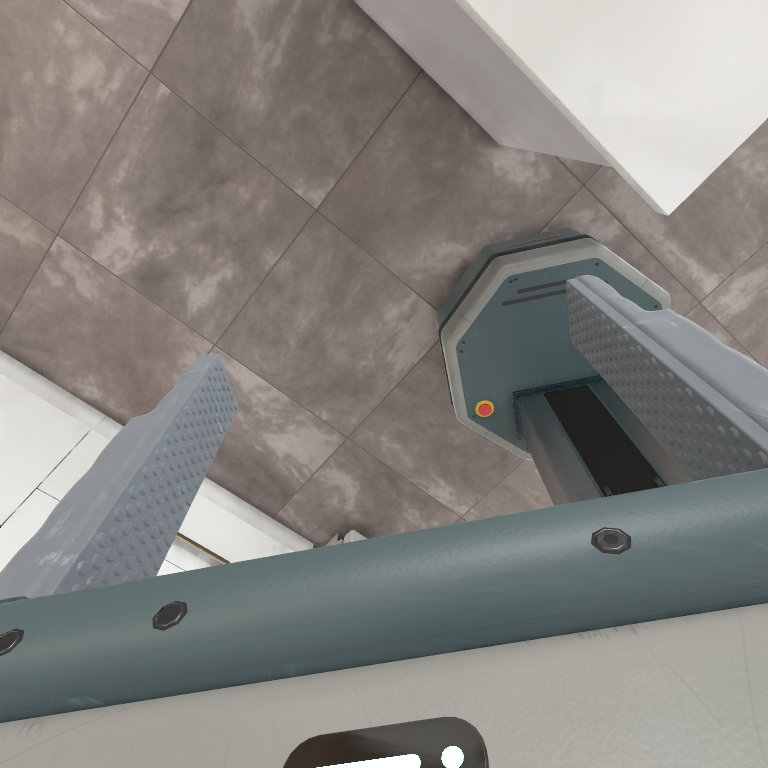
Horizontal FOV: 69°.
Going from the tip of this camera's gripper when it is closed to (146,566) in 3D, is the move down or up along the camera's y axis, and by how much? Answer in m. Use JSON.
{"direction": "down", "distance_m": 0.058}

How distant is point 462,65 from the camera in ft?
3.032

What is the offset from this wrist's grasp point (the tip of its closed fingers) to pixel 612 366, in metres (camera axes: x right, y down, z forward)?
(0.063, 0.009, -0.045)

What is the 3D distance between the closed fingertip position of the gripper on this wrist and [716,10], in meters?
0.555

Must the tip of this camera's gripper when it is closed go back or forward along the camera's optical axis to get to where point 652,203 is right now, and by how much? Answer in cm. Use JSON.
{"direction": "forward", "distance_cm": 39.9}

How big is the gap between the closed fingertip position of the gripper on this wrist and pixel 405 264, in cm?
135.7

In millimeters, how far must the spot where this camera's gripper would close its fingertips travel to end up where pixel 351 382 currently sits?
1475

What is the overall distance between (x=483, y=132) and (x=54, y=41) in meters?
1.037

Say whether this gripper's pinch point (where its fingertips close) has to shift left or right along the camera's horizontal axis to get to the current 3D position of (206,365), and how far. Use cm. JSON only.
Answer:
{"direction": "left", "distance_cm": 6.7}

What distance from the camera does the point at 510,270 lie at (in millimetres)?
1276

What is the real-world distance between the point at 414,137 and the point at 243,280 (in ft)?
1.942

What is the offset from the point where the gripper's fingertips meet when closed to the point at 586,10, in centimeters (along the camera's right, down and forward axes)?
(18.6, -33.7, 31.4)

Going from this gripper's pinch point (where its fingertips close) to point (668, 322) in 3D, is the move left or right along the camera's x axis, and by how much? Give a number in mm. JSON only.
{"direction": "right", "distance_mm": 71}

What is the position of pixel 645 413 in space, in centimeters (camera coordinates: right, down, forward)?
(6.9, 0.8, 14.7)

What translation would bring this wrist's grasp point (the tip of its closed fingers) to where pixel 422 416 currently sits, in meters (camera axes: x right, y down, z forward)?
(0.116, 0.115, 1.524)

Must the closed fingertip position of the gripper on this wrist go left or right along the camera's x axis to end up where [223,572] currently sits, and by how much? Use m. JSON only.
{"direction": "left", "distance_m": 0.027}

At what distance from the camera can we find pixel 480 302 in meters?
1.309

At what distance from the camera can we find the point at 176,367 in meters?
1.654

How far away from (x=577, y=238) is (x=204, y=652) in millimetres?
1410

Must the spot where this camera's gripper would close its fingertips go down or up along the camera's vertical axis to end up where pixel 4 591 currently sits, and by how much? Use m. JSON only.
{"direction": "down", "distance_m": 0.053}
